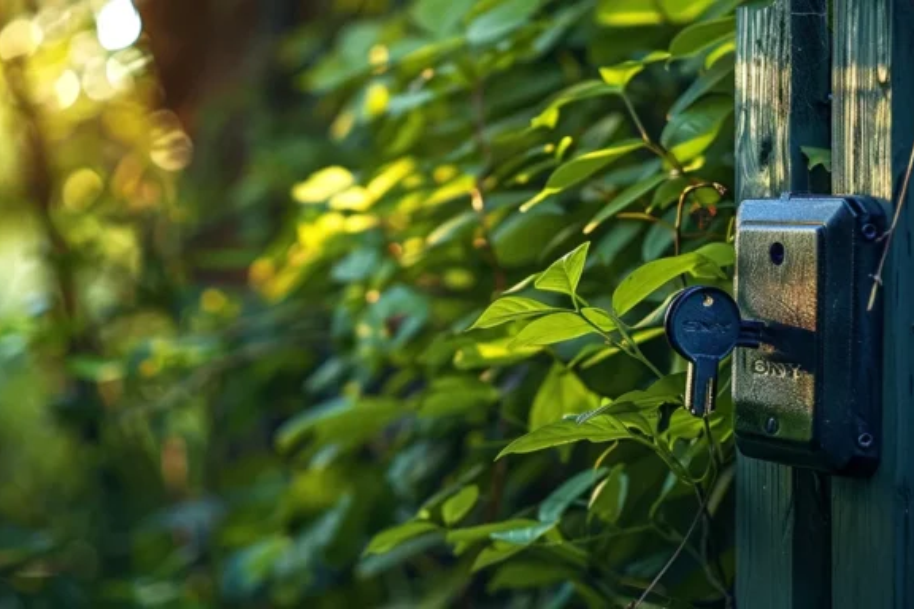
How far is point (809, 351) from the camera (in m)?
1.588
